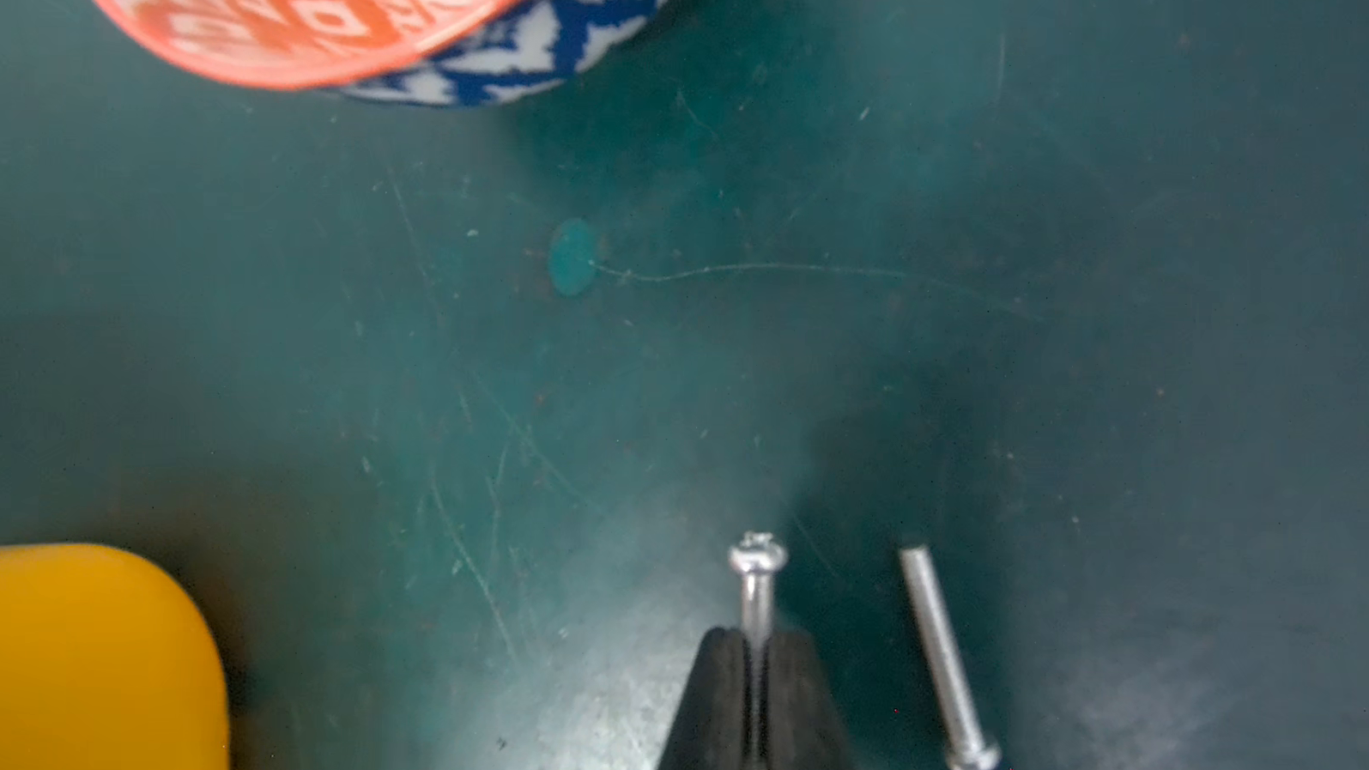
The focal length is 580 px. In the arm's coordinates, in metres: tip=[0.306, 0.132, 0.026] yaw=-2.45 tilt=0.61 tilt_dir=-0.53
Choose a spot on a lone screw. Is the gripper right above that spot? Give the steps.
Lone screw: pixel (757, 571)
Where the gripper would land: (741, 670)
Gap right in the image ≈ 0.004 m
Gap up in the image ≈ 0.016 m
Image right, in the arm's axes = (cos(yaw), sin(yaw)) = (cos(-2.45), sin(-2.45)) = (-0.770, -0.638)
Image up, in the arm's axes = (-sin(yaw), cos(yaw)) = (0.638, -0.770)
Move = gap right * image right + gap up * image up = 0.004 * (-0.770, -0.638) + 0.016 * (0.638, -0.770) = (0.007, -0.015) m
Goal = tip + move = (0.306, 0.132) + (0.007, -0.015) = (0.313, 0.117) m
Distance to move = sqrt(0.007^2 + (-0.015)^2) = 0.017 m
Lined up (within 0.02 m)? 0.017 < 0.02, so yes
